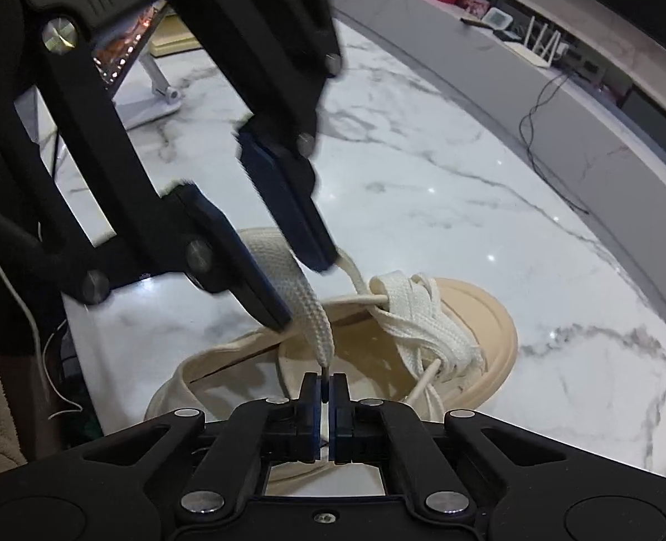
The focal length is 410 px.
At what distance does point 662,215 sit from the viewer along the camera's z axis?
1.109 m

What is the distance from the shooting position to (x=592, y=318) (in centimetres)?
40.7

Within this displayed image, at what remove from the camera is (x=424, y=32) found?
1.729 metres

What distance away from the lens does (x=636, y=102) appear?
4.159 ft

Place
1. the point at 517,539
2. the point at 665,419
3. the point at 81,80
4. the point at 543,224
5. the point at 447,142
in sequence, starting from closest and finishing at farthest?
1. the point at 517,539
2. the point at 81,80
3. the point at 665,419
4. the point at 543,224
5. the point at 447,142

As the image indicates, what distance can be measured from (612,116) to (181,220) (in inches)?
69.34

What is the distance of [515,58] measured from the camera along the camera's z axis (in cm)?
140.6

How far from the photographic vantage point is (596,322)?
0.405 m

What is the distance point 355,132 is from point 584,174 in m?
1.255

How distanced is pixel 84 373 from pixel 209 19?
0.817 ft

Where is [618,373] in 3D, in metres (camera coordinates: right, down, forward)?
(0.312, 0.110, 0.367)

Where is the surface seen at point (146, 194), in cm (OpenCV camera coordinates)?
(-5.6, -2.3, 11.5)

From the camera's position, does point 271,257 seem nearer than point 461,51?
Yes

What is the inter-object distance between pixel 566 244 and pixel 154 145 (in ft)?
1.677

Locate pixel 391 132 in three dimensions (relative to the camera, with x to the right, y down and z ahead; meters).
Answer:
(0.078, -0.183, 0.530)

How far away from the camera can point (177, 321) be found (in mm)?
297

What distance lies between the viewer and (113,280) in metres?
0.115

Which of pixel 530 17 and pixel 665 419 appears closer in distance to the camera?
pixel 665 419

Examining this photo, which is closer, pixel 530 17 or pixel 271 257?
pixel 271 257

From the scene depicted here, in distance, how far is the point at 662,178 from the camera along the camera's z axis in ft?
3.621

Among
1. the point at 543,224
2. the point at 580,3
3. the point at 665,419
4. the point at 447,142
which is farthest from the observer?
the point at 580,3

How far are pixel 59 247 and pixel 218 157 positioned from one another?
34.8 cm

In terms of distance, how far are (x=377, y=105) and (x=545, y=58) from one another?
1390 mm
